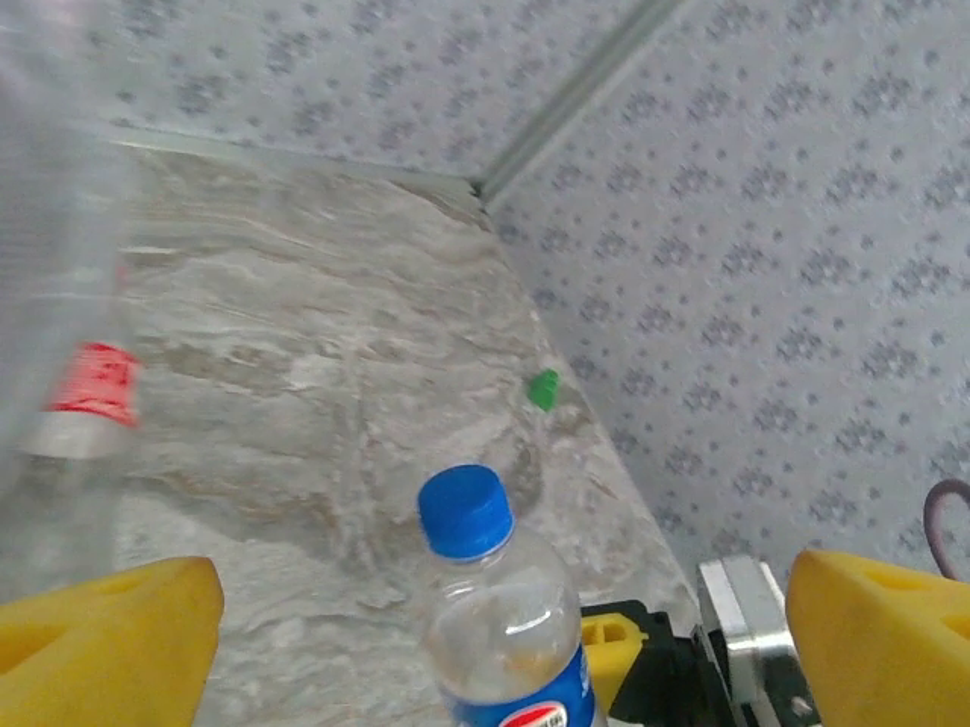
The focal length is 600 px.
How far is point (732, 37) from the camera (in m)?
0.656
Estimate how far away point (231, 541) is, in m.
0.390
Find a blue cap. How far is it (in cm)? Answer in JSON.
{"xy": [466, 515], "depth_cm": 19.2}
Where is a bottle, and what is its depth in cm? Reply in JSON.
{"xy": [500, 621], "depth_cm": 20.3}
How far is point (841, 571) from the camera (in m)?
0.080
